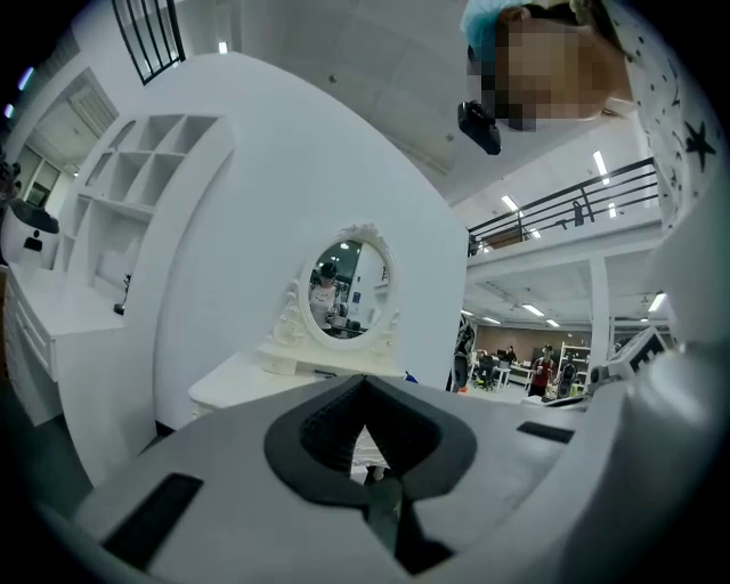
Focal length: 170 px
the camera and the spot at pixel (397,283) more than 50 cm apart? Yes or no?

Yes.

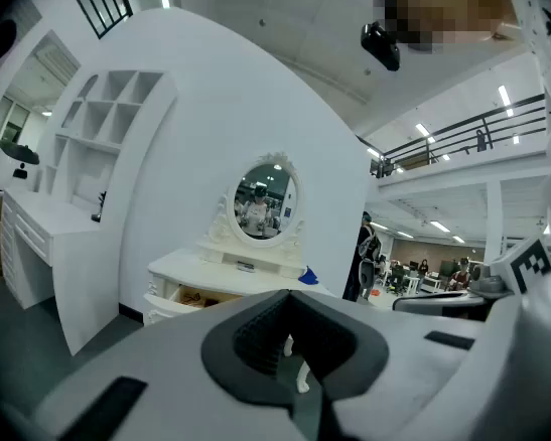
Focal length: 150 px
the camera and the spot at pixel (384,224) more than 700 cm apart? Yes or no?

No.

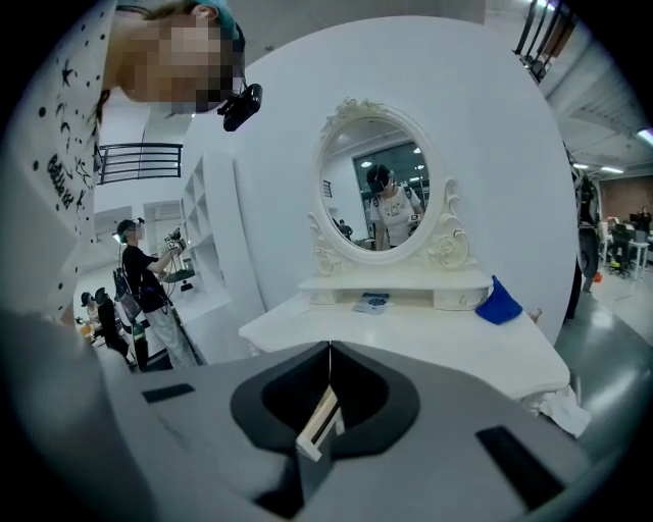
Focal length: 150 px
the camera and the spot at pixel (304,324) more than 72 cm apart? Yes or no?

No.

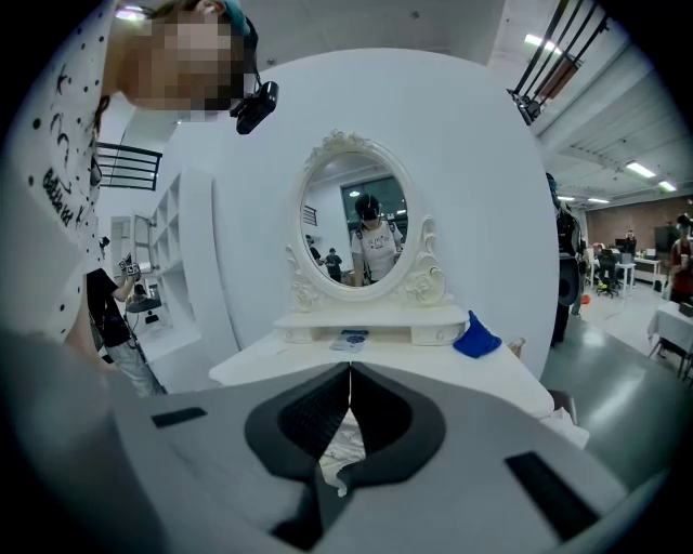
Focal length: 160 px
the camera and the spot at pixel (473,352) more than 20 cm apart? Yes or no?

Yes.

